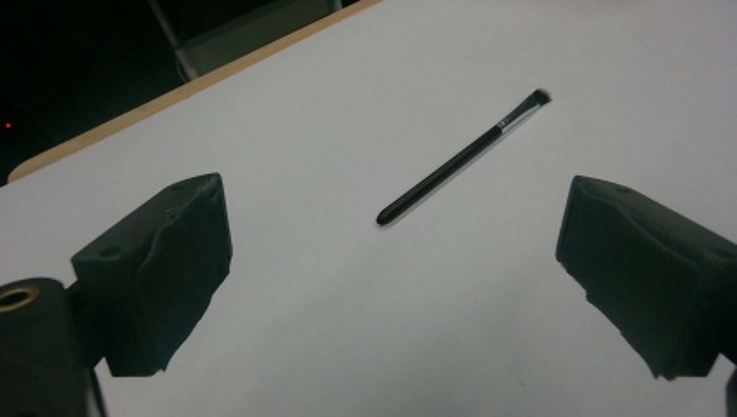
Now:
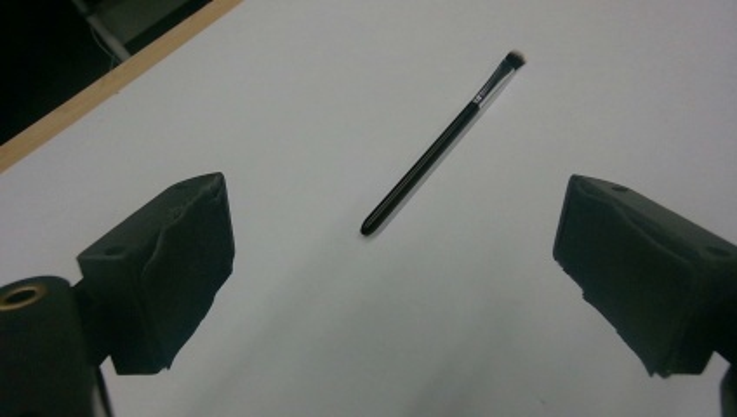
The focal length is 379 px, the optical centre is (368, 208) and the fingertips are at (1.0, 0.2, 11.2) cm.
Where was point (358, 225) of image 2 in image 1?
[375, 215]
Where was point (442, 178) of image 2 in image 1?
[458, 185]
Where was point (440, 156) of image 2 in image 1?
[460, 167]
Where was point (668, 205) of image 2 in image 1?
[673, 207]
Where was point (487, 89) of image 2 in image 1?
[512, 117]
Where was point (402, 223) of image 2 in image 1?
[415, 218]
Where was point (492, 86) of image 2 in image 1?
[517, 115]
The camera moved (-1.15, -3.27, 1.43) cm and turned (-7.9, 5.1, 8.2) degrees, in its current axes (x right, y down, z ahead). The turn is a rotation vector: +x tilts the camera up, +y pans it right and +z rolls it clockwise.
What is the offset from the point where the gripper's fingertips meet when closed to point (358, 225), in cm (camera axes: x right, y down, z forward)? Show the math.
In image 1: (375, 215)
Lens distortion: small
Corrected for the turn = (375, 215) rotated by (7.9, -5.1, -8.2) degrees = (338, 164)
Disparity in y = 164 - 225 = -61 px
Pixels from centre = 164 - 208 = -44 px
Depth = (focal length * move down - pixels from centre * move ahead) / disparity = (379 * (-3.27) - (-44) * 1.43) / (-61) = (-1239.33 - (-62.92)) / (-61) = -1176.41 / (-61) = 19.3 cm
Right of the camera = (x - centre x) * depth / focal length = (358 - 368) * 19.3 / 379 = -0.5 cm
Down from the camera = (y - centre y) * depth / focal length = (225 - 208) * 19.3 / 379 = 0.9 cm
From the fingertips = (right, down, depth) - fingertips = (-0.5, 0.9, 19.3) - (1.0, 0.2, 11.2) = (-1.5, 0.7, 8.1) cm
Is that point where the fingertips would close? no
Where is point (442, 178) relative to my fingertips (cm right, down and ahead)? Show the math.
In image 1: (458, 185)
Lens distortion: small
Corrected for the turn = (458, 185) rotated by (7.9, -5.1, -8.2) degrees = (417, 122)
Disparity in y = 122 - 178 = -56 px
Pixels from centre = 122 - 208 = -86 px
Depth = (focal length * move down - pixels from centre * move ahead) / disparity = (379 * (-3.27) - (-86) * 1.43) / (-56) = (-1239.33 - (-122.98)) / (-56) = -1116.35 / (-56) = 19.9 cm
Right of the camera = (x - centre x) * depth / focal length = (442 - 368) * 19.9 / 379 = 3.9 cm
Down from the camera = (y - centre y) * depth / focal length = (178 - 208) * 19.9 / 379 = -1.6 cm
From the fingertips = (right, down, depth) - fingertips = (3.9, -1.6, 19.9) - (1.0, 0.2, 11.2) = (2.9, -1.8, 8.7) cm
Is that point where the fingertips would close? no
